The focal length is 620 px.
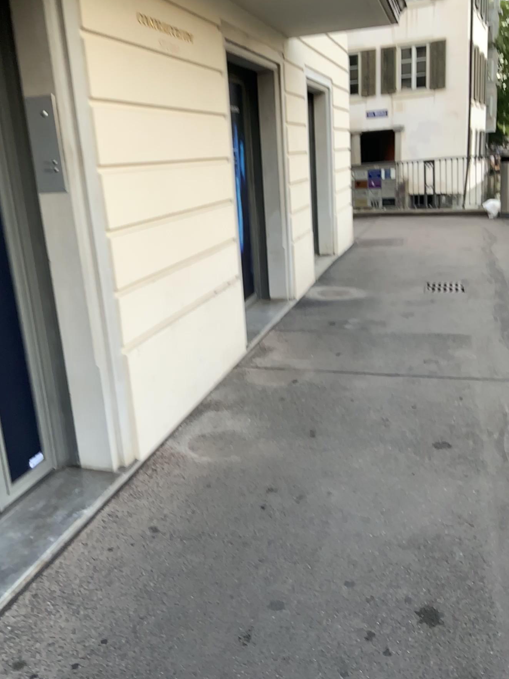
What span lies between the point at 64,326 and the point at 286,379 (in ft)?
5.46

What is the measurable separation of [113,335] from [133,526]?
86cm

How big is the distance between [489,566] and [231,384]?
2.11m

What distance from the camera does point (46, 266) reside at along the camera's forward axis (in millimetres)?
2740

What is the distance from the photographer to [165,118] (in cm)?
326

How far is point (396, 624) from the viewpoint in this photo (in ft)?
6.35

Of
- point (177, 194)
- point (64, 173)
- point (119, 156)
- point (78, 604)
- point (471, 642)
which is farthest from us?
point (177, 194)

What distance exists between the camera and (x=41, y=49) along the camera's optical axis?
2.44 meters

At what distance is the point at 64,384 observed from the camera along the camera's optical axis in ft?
9.47

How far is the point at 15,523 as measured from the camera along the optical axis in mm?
2518

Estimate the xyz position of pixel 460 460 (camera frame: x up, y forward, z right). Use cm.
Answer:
(-55, 287, 95)

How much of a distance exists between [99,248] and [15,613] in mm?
1467

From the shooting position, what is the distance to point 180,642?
6.25 feet

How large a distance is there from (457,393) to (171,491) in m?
1.80

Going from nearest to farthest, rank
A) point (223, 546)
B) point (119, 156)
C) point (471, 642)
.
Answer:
point (471, 642)
point (223, 546)
point (119, 156)

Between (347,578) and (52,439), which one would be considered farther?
(52,439)

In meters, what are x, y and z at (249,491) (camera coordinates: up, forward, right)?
(-0.66, 2.71, -0.02)

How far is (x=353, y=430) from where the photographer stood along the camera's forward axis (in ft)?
10.6

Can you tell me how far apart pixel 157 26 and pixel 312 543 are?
103 inches

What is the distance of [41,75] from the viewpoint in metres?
2.48

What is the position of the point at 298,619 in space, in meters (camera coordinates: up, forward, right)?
(-0.88, 1.98, 0.14)

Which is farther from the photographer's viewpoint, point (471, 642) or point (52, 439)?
point (52, 439)
